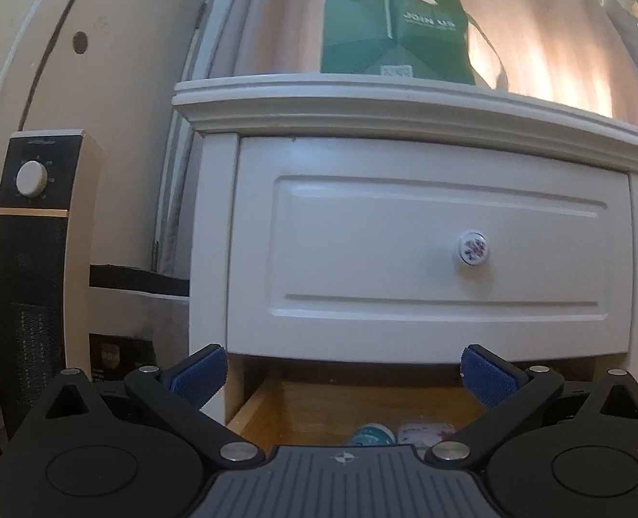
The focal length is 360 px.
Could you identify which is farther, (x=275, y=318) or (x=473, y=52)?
(x=473, y=52)

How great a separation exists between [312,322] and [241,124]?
0.585 ft

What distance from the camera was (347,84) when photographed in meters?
0.268

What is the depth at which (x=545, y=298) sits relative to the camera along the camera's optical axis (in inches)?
10.76

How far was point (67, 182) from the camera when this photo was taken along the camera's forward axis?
30.5 cm

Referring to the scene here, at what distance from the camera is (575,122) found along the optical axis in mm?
250

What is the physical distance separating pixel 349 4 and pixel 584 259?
0.376m

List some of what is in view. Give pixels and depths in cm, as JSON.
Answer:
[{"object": "white nightstand", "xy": [421, 128], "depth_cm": 28.0}, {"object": "black tower heater", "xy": [35, 263], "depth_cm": 29.4}, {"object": "round flowered knob", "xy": [473, 248], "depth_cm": 26.1}, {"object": "green paper bag", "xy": [392, 36], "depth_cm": 33.2}]

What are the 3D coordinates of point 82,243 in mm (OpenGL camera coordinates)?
(-270, 18, -348)

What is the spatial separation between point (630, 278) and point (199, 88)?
452 mm

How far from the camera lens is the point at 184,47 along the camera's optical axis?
84.9cm

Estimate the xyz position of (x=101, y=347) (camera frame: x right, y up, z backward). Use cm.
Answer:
(-31.0, -12.3, -43.5)

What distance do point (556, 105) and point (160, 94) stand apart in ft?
2.808

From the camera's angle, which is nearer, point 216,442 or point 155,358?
point 216,442

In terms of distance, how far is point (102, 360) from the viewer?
43.5cm

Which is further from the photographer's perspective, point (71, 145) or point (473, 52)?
point (473, 52)

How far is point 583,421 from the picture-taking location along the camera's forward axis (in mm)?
57

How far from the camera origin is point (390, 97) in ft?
0.864
